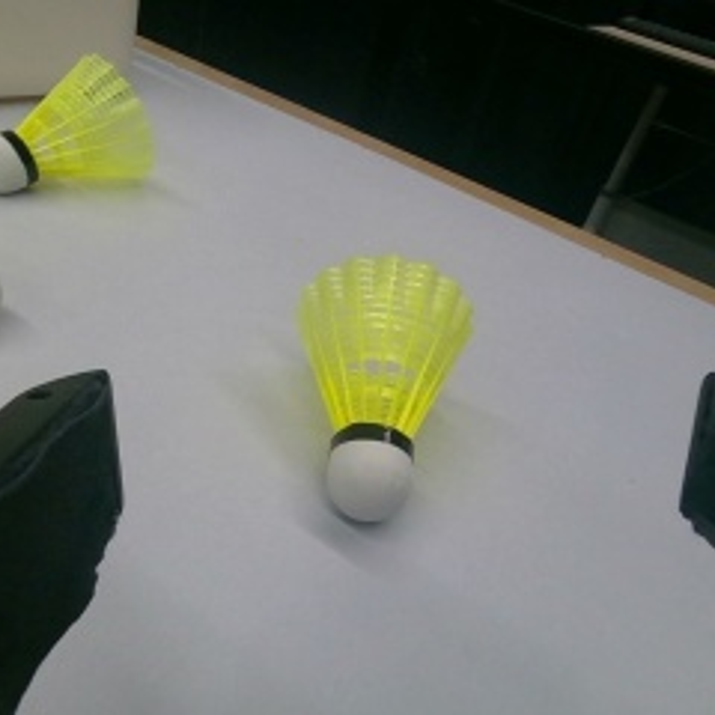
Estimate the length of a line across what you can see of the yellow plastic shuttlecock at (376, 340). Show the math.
True span ≈ 7.1 cm
Endpoints: (328, 463), (407, 261)
Span in the image = √((407 − 328)² + (463 − 261)²) = 217 px
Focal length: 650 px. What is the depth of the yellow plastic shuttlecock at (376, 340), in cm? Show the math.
Depth = focal length × true span / span in the image = 650 × 7.1 / 217 = 21.3 cm
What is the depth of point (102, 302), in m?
0.262
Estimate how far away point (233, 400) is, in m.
0.232
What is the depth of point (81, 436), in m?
0.079
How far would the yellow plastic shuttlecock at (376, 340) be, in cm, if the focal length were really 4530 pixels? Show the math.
Depth = focal length × true span / span in the image = 4530 × 7.1 / 217 = 148.2 cm
